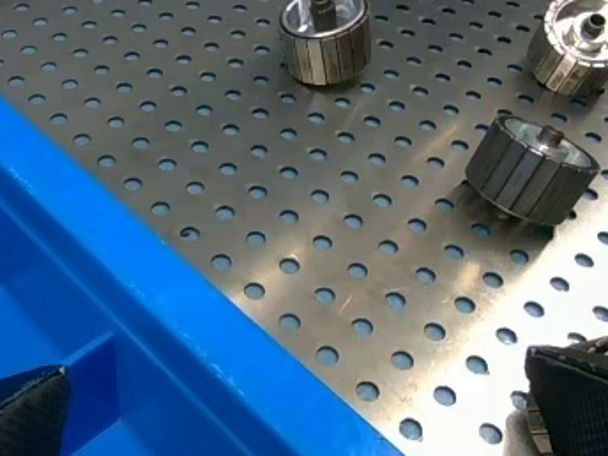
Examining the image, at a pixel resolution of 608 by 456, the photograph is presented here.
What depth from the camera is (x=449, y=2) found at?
35.4 cm

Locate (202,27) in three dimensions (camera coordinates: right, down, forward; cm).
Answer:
(-4.6, -9.0, 31.8)

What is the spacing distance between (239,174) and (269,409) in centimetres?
15.4

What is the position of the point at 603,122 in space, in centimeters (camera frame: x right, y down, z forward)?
(12.3, -4.3, 30.5)

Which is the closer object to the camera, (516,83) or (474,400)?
(474,400)

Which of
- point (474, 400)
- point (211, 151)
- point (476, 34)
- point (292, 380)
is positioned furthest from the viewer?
point (476, 34)

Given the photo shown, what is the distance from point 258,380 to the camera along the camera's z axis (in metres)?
0.115

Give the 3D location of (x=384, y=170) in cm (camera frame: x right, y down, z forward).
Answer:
(3.0, -2.1, 26.7)

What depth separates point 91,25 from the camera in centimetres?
31.3

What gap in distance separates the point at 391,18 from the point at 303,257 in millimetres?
157

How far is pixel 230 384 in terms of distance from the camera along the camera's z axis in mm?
114

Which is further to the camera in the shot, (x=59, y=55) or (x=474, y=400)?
(x=59, y=55)

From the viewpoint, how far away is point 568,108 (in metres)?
0.308

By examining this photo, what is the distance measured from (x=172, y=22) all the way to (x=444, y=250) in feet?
0.541

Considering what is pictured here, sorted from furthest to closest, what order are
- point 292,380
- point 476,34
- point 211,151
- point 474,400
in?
1. point 476,34
2. point 211,151
3. point 474,400
4. point 292,380

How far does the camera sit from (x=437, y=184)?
265 mm

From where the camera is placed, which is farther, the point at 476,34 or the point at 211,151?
the point at 476,34

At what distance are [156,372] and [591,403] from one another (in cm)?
7.8

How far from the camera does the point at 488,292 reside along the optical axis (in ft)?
0.761

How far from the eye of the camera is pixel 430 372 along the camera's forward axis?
8.16 inches

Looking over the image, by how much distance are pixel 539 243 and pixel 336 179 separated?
0.242ft

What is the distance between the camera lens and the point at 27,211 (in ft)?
0.472

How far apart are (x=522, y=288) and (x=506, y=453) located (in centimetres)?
6.2
